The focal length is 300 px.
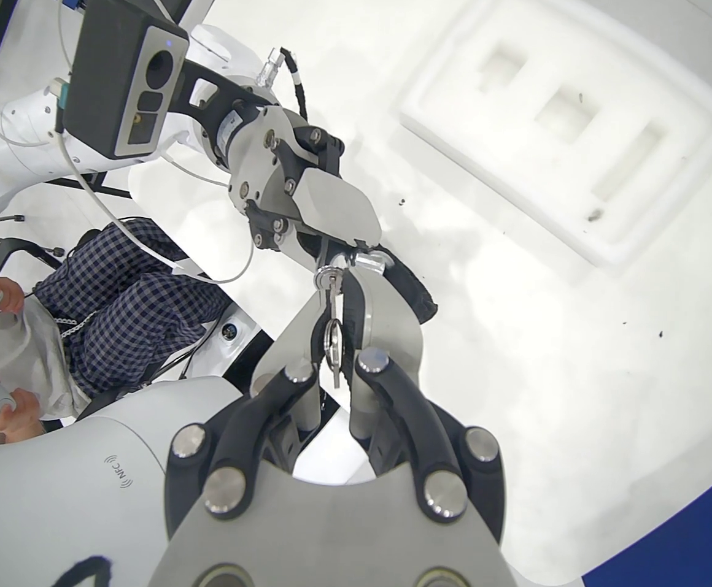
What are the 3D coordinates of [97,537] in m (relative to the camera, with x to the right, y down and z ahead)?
(-0.230, 0.218, 0.228)

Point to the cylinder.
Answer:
[329,276]

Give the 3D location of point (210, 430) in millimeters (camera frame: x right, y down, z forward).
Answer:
(-39, 36, 74)

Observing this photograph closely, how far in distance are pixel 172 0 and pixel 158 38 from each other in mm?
909

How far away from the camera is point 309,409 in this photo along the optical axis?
0.083 m

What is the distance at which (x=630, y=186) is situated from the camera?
30.4 cm

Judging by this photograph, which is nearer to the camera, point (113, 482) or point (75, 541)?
point (75, 541)

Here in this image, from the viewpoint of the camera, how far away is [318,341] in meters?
0.103

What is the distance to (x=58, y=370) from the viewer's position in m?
0.618

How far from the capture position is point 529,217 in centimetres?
36.1

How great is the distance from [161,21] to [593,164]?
396mm

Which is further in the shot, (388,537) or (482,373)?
(482,373)

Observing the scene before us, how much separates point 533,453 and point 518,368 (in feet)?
0.388

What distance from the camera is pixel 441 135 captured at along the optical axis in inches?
13.47

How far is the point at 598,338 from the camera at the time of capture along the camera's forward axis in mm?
353

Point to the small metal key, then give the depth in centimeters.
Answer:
(331, 308), 11.4 centimeters

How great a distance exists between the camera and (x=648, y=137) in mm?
294

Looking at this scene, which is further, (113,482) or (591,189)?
(591,189)

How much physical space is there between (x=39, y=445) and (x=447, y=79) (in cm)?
59.3
